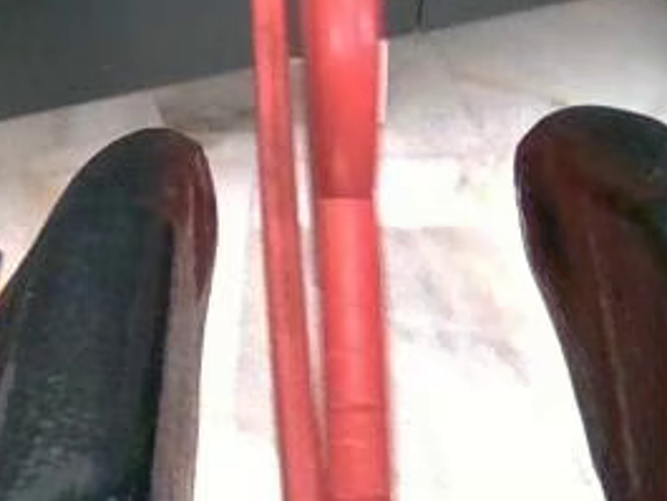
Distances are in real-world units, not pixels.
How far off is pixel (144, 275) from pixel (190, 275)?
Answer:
0.7 centimeters.
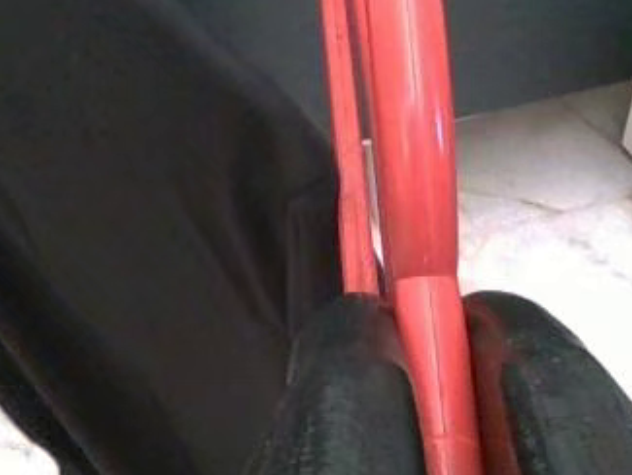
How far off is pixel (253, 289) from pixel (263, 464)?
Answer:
22.9 centimeters.
